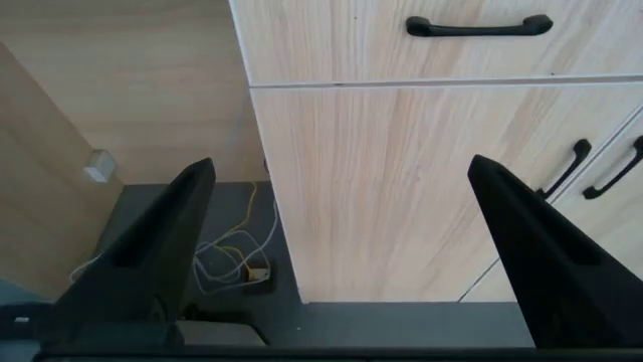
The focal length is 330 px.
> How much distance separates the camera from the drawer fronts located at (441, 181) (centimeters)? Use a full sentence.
The depth of the drawer fronts located at (441, 181) is 54.6 centimeters.
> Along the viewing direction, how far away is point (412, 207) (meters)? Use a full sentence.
Point (412, 207) lies at roughly 0.615 meters from the camera.
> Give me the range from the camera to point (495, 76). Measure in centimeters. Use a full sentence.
The camera is separated from point (495, 76) by 37.6 centimeters.
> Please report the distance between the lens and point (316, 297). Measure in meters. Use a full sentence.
From the lens, point (316, 297) is about 0.975 meters away.
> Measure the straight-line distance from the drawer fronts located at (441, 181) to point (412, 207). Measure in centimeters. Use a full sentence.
Taking depth into account, the drawer fronts located at (441, 181) and point (412, 207) are 9.0 centimeters apart.
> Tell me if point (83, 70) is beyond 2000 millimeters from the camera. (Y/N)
N
